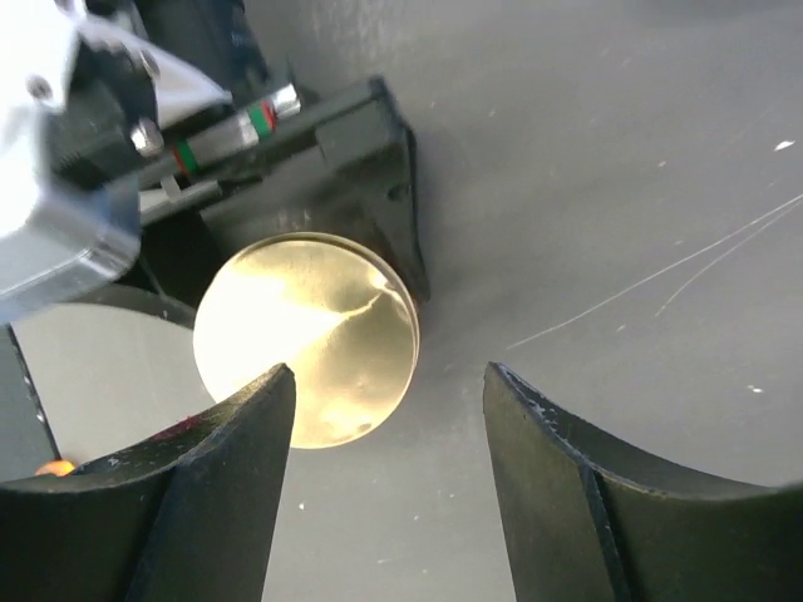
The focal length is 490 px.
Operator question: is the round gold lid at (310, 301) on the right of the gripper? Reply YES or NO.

NO

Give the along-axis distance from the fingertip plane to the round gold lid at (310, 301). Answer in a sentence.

The fingertips would come level with the round gold lid at (310, 301) after a forward move of 3.7 centimeters.

